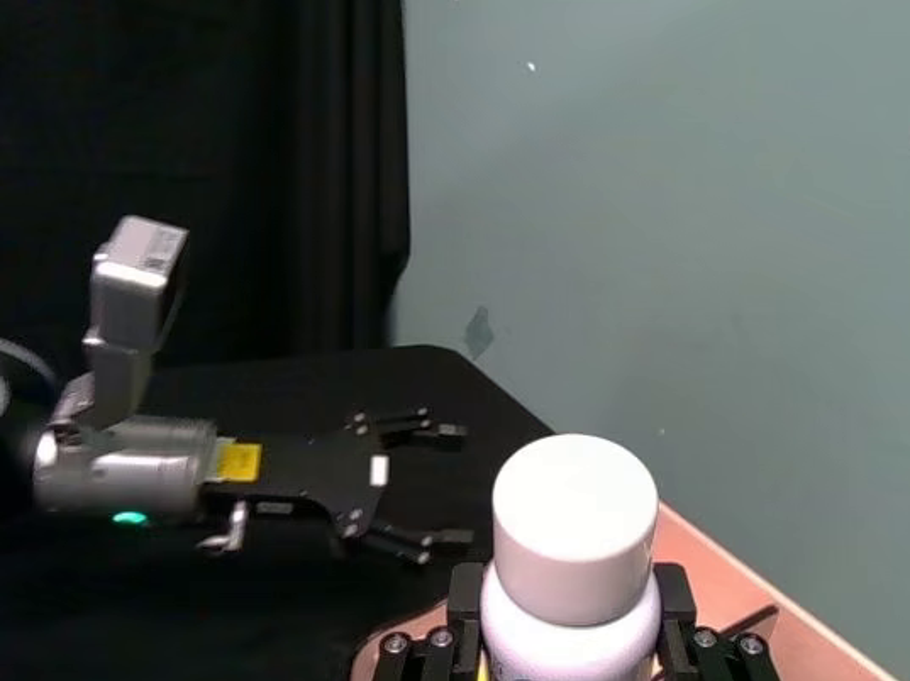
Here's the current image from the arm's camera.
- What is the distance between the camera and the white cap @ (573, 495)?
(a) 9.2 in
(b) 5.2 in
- (b) 5.2 in
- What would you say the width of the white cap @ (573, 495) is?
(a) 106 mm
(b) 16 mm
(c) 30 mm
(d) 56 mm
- (c) 30 mm
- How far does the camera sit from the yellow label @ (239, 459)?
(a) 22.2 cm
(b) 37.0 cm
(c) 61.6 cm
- (b) 37.0 cm
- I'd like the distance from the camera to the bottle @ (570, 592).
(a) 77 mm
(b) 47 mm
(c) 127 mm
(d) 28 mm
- (c) 127 mm
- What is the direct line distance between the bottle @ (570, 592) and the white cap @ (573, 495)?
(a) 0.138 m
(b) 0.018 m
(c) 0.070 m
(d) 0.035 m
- (b) 0.018 m
